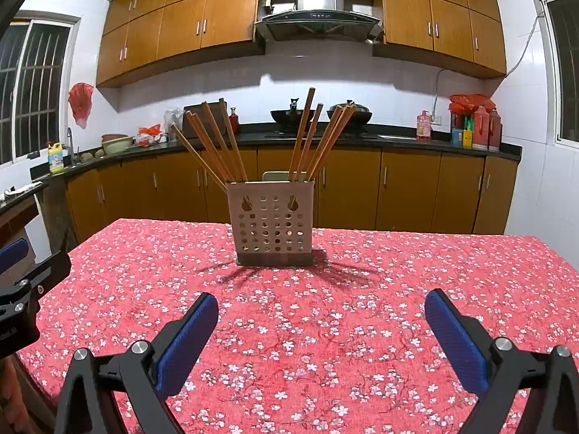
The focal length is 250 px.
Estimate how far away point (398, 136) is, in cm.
194.7
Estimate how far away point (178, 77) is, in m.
1.70
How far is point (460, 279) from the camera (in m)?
0.37
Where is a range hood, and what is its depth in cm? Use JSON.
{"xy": [321, 15], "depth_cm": 121.9}
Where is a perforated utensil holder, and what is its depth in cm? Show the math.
Location: (272, 215)
Endpoints: (231, 223), (312, 223)
Size in pixels = 312 - 231 = 81 px
Physical size: about 12.8 cm
Distance from the camera = focal length * physical size / size in pixels = 250 * 12.8 / 81 = 39.5 cm
